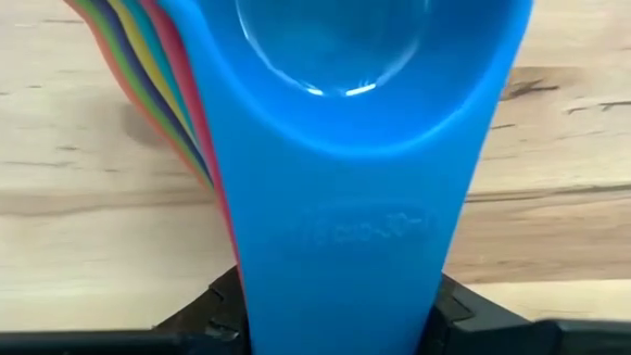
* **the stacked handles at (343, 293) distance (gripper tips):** 0.047 metres
